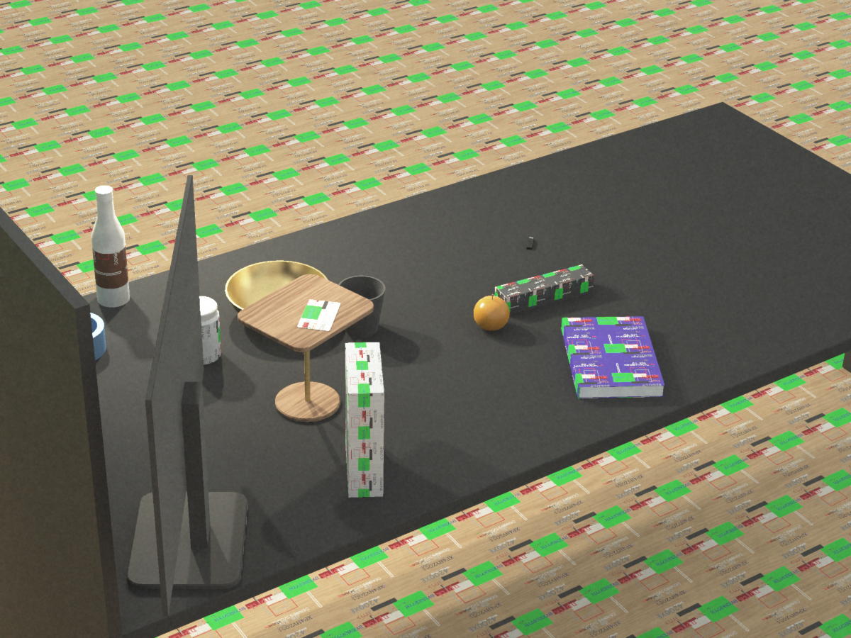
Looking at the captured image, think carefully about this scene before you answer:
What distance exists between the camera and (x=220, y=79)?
591.1cm

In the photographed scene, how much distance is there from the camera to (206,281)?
330.0cm

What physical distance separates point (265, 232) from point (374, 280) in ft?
6.388

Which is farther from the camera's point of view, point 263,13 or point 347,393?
point 263,13

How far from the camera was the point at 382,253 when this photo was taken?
3400 millimetres

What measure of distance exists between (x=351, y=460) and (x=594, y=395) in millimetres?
504

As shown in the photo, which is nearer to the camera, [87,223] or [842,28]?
[87,223]

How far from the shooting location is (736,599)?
12.433 ft

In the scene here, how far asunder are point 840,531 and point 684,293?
985 mm

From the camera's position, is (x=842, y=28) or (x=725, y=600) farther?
(x=842, y=28)

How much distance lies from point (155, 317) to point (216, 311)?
0.208 meters

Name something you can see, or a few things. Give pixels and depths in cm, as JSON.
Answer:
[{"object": "bottle", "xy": [109, 253], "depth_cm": 315.3}, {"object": "box", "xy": [364, 420], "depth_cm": 268.5}]

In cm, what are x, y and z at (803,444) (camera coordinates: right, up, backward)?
(92.6, -30.8, -426.2)

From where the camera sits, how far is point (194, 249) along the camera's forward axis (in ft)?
8.824

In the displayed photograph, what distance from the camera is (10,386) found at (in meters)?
2.520

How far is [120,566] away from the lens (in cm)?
261.9

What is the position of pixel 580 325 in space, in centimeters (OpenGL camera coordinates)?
(28.1, -1.2, -315.5)

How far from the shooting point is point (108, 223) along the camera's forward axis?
3134 mm
